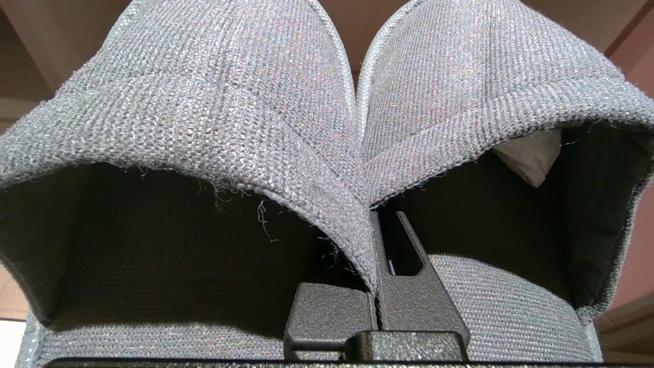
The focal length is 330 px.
[INFO] pixel (x=634, y=21) camera range: 25in
